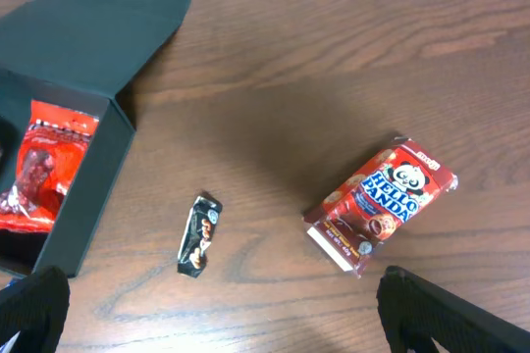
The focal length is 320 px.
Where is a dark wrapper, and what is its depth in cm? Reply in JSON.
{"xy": [206, 210], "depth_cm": 34.1}
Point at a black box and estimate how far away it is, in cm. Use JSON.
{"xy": [60, 54], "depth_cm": 33.4}
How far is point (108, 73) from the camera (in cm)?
32.1
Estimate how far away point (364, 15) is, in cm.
42.5
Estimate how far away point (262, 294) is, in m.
0.333
